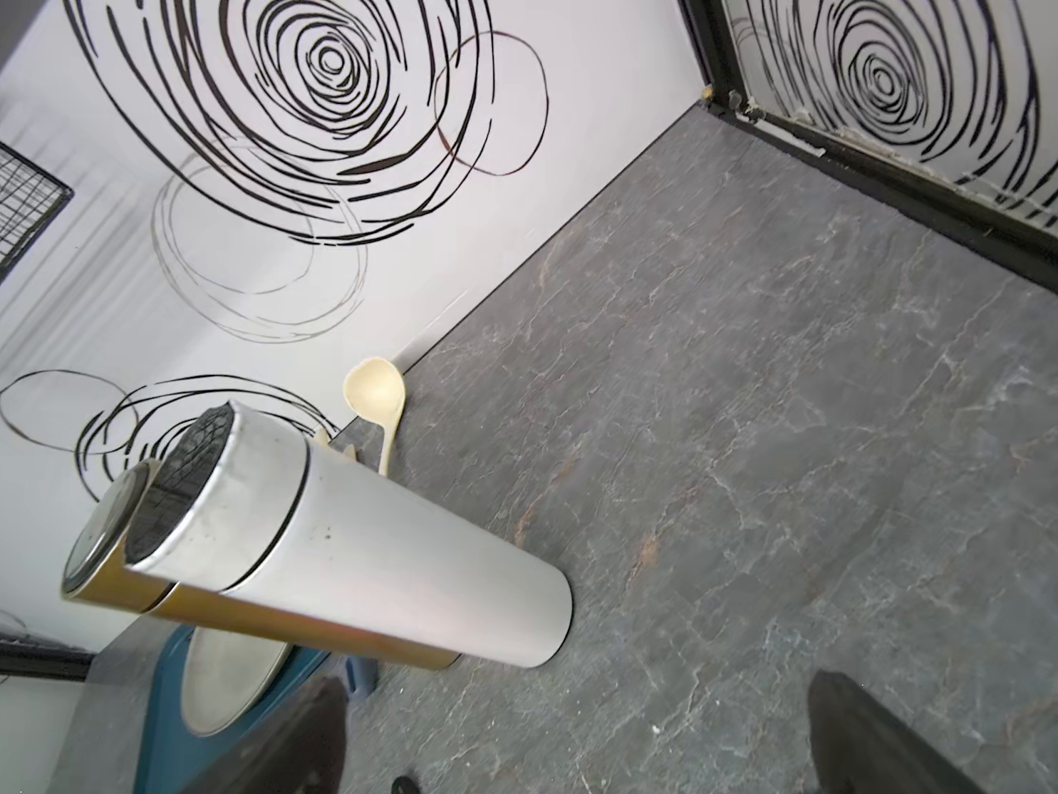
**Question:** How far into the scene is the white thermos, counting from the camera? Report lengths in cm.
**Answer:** Roughly 20.8 cm

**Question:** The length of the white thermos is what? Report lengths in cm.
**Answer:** Roughly 22.3 cm

